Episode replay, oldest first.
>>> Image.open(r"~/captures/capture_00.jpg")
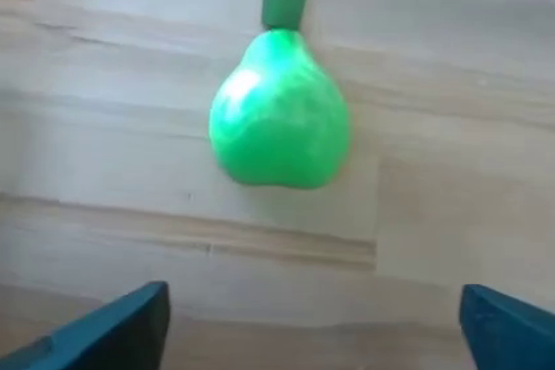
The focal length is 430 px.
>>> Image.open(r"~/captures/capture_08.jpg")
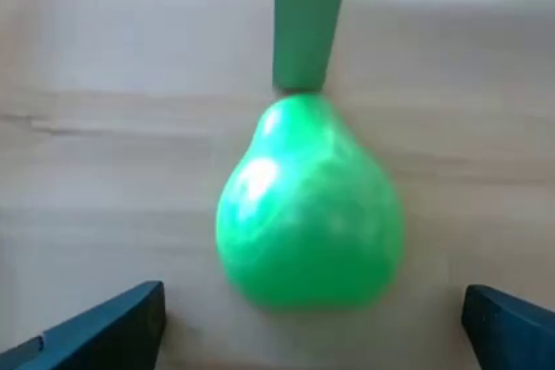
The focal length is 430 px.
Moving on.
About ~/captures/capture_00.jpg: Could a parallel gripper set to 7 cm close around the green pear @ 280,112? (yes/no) yes
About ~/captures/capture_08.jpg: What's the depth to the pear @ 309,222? That's 9.2 cm.
